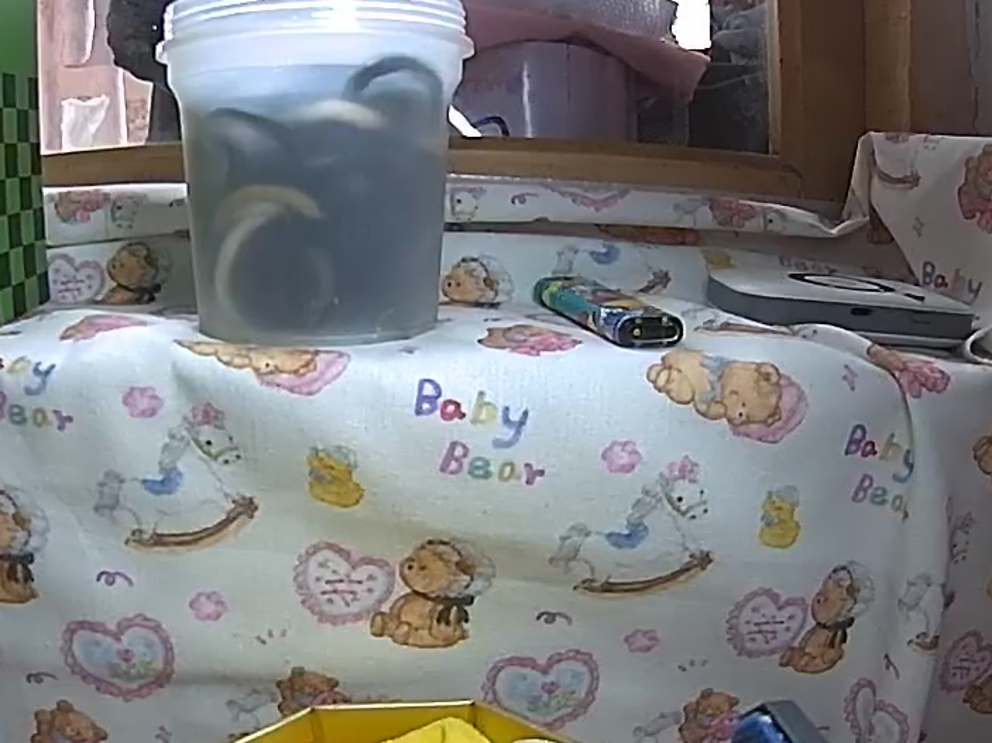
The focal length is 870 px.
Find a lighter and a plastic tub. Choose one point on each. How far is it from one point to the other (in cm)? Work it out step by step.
Lighter: at (611, 315), depth: about 25.1 cm
Plastic tub: at (313, 92), depth: about 22.0 cm
Difference in the image plane: about 10.4 cm
Depth difference = 25.1 - 22.0 = 3.1 cm
Straight-line distance = sqrt(difference in the image plane^2 + depth difference^2) = sqrt(10.4^2 + 3.1^2) = 10.9 cm
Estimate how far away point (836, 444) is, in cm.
22.9
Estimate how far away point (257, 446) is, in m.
0.235
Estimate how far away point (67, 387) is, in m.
0.231
